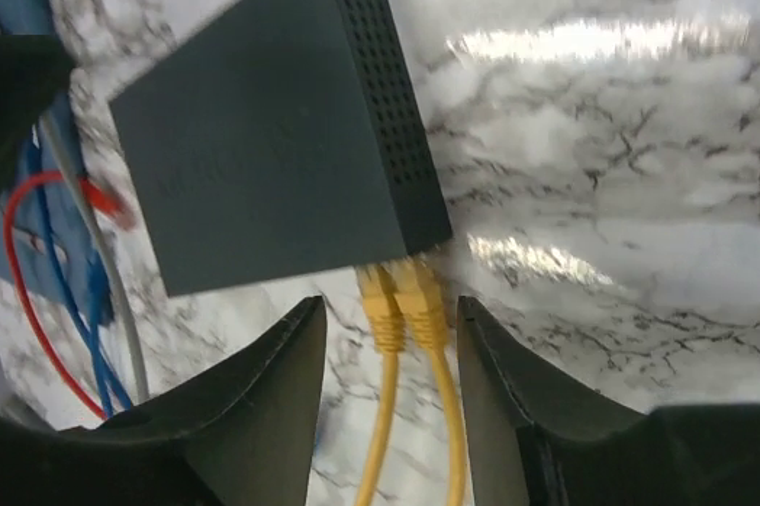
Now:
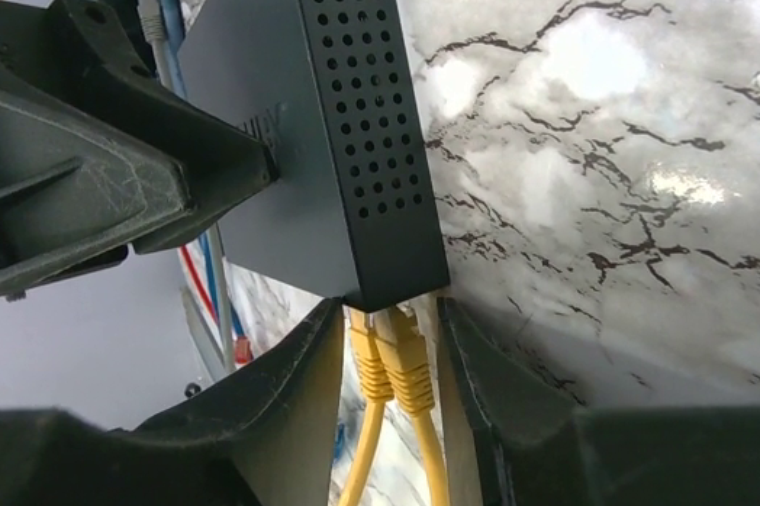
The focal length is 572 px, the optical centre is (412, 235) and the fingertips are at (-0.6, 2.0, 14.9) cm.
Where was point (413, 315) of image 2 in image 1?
[429, 268]
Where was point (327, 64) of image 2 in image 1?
[364, 69]
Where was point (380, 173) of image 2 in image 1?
[403, 151]
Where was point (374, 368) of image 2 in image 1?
[392, 324]
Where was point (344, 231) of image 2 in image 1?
[385, 192]
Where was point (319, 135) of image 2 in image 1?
[360, 124]
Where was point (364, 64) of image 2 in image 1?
[384, 71]
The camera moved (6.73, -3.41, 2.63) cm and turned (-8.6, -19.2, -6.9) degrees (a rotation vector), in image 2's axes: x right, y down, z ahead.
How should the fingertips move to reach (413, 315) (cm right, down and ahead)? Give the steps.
Match in image 1: (429, 268)
Lens distortion: small
Without the rotation = (429, 268) rotated by (8.6, 19.2, 6.9) degrees = (632, 195)
Shift in x = 632 − 413 = 219 px
Pixels from centre = 632 − 412 = 220 px
Depth = (focal length × move right − pixels from centre × move ahead) / shift = (572 × 6.73 − 220 × 2.63) / 219 = (3849.56 − 578.6) / 219 = 3270.96 / 219 = 14.9 cm
Right of the camera = (x − centre x) × depth / focal length = (413 − 412) × 14.9 / 572 = 0.0 cm
Down from the camera = (y − centre y) × depth / focal length = (315 − 235) × 14.9 / 572 = 2.1 cm
From the fingertips = (right, down, depth) − fingertips = (0.0, 2.1, 14.9) − (-0.6, 2.0, 14.9) = (0.6, 0.1, 0.0) cm
Would closing now pinch that exact spot? yes
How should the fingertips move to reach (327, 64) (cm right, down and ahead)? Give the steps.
Match in image 1: (364, 69)
Lens distortion: small
Without the rotation = (364, 69) rotated by (8.6, 19.2, 6.9) degrees = (590, -31)
Shift in x = 590 − 327 = 263 px
Pixels from centre = 590 − 412 = 178 px
Depth = (focal length × move right − pixels from centre × move ahead) / shift = (572 × 6.73 − 178 × 2.63) / 263 = (3849.56 − 468.14) / 263 = 3381.42 / 263 = 12.9 cm
Right of the camera = (x − centre x) × depth / focal length = (327 − 412) × 12.9 / 572 = -1.9 cm
Down from the camera = (y − centre y) × depth / focal length = (64 − 235) × 12.9 / 572 = -3.9 cm
From the fingertips = (right, down, depth) − fingertips = (-1.9, -3.9, 12.9) − (-0.6, 2.0, 14.9) = (-1.3, -5.9, -2.0) cm
Would closing now pinch that exact spot? no
